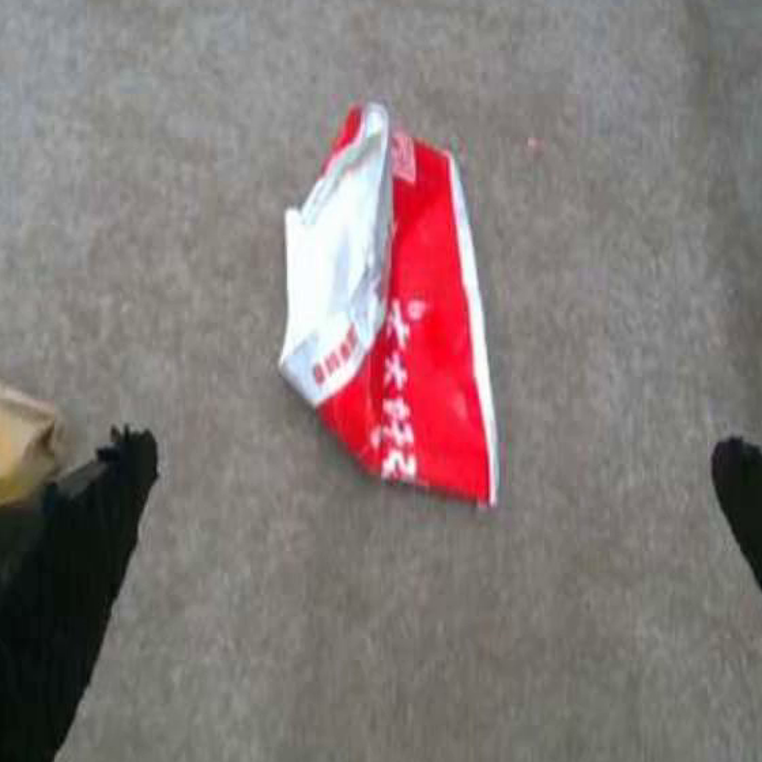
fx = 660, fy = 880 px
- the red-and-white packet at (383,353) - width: 9.3 cm.
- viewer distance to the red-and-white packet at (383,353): 28.8 cm.
